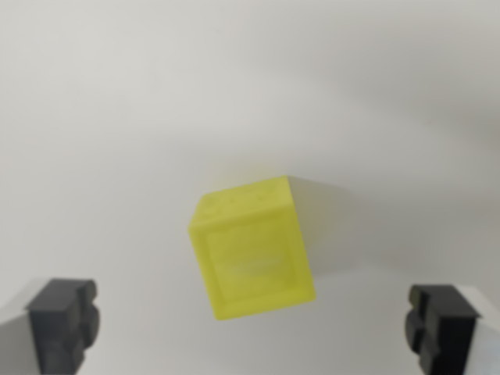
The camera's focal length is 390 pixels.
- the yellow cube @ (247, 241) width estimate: 0.052 m
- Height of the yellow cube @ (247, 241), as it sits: 0.052 m
